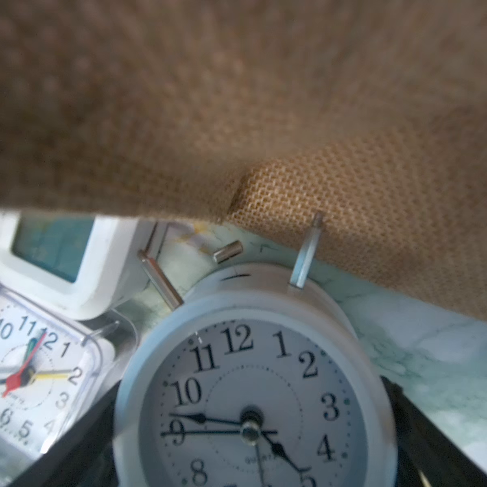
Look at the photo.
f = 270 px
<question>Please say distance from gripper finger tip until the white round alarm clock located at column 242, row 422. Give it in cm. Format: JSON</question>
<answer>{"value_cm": 1.7}</answer>
